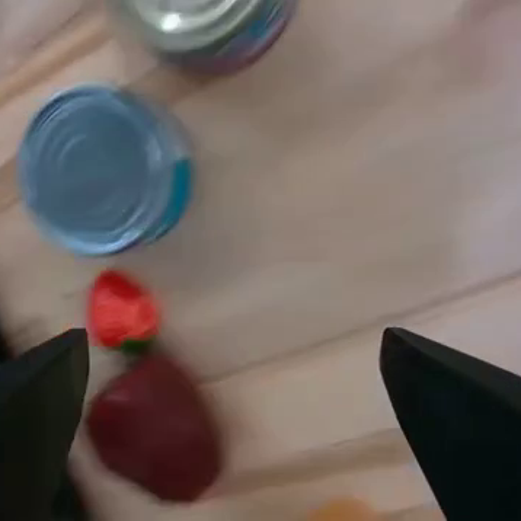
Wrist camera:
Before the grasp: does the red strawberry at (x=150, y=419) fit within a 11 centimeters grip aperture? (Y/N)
Y
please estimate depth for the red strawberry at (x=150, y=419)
roughly 23.6 centimeters
